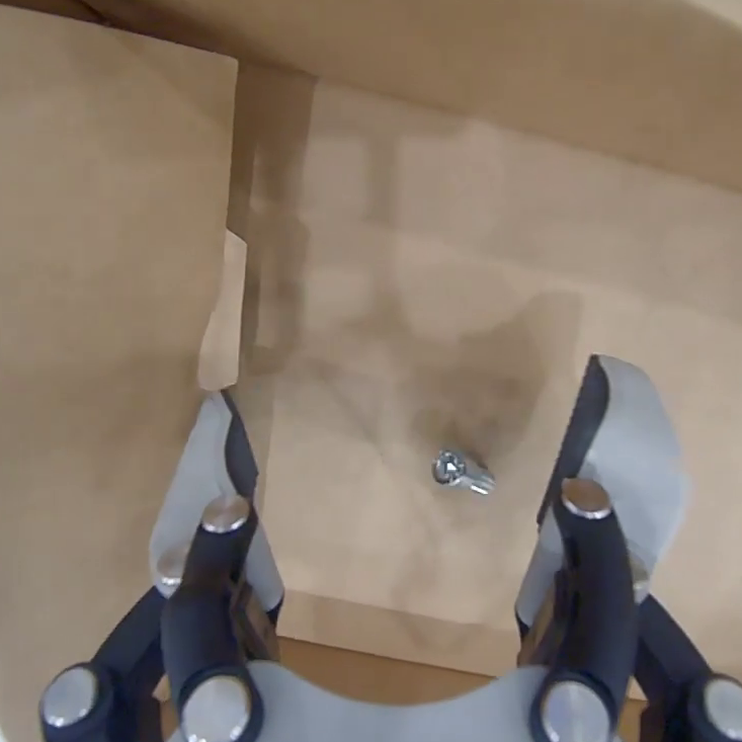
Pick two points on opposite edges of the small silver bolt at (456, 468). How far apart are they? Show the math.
Actual size ≈ 1.9 cm
Endpoints: (433, 463), (493, 477)
Size in the image = sqrt((493 - 433)^2 + (477 - 463)^2) = 62 px
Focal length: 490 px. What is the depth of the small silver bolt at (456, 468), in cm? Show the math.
Depth = focal length * actual size / size in the image = 490 * 1.9 / 62 = 15.0 cm
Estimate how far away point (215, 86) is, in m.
0.084
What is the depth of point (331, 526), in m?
0.167
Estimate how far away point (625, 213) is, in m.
0.118
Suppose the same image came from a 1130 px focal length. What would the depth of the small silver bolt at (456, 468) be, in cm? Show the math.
Depth = focal length * actual size / size in the image = 1130 * 1.9 / 62 = 34.6 cm
